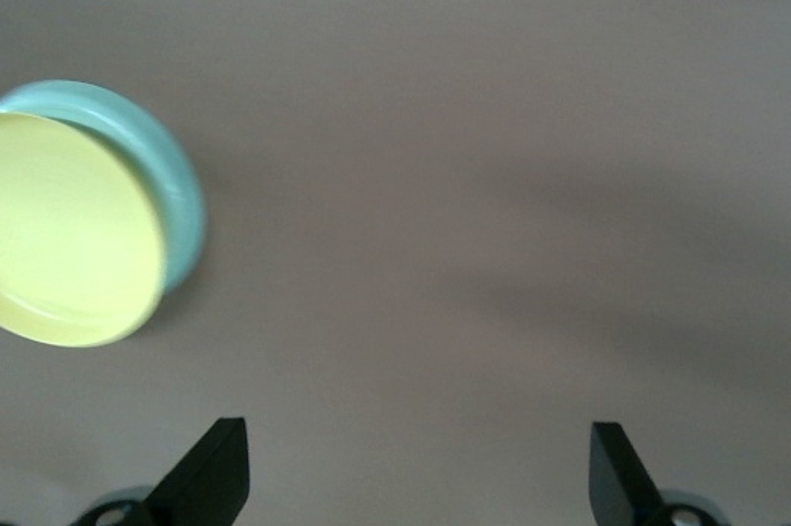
claw alignment to the yellow plate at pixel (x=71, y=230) (cm) = 28 left, 2 up
the yellow plate offset from the gripper tips along pointing direction (cm) = 27
